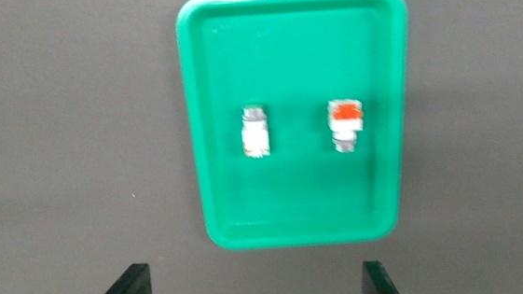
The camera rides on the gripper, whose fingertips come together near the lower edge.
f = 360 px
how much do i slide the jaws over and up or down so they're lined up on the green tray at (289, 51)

0.8 inches to the right / 6.2 inches up

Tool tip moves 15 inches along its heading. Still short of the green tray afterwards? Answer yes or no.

no

